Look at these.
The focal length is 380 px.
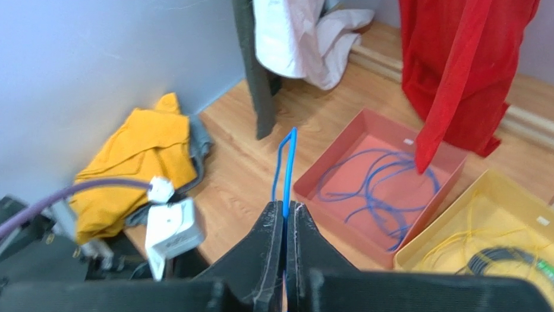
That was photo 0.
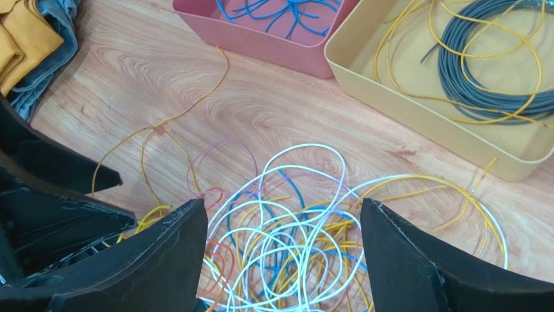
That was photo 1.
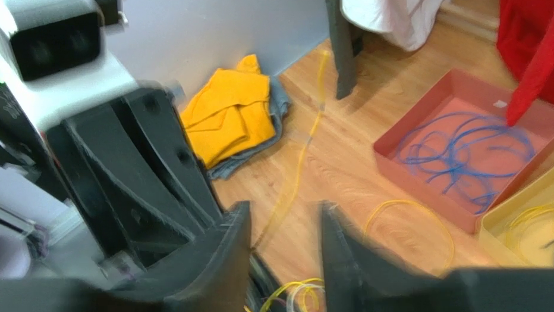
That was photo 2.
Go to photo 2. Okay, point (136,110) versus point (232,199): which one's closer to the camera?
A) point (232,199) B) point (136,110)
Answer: B) point (136,110)
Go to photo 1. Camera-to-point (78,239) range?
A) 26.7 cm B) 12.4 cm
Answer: A) 26.7 cm
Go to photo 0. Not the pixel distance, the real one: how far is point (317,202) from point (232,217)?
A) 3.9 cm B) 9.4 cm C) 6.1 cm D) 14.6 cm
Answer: D) 14.6 cm
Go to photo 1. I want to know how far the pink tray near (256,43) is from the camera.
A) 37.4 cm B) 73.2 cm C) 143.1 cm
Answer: A) 37.4 cm
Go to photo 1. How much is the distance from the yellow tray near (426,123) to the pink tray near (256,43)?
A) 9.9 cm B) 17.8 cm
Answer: B) 17.8 cm
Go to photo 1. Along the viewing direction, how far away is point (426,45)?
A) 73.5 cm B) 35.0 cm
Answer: B) 35.0 cm
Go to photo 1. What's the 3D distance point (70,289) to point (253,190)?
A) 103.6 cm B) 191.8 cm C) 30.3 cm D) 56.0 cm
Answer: C) 30.3 cm
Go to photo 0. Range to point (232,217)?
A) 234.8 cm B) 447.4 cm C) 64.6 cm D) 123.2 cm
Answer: C) 64.6 cm
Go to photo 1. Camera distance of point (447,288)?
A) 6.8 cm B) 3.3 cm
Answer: A) 6.8 cm
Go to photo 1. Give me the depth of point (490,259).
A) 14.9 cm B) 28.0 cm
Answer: B) 28.0 cm
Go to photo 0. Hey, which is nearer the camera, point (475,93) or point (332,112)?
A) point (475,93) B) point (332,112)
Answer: A) point (475,93)
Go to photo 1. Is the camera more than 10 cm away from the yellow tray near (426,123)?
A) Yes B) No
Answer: A) Yes
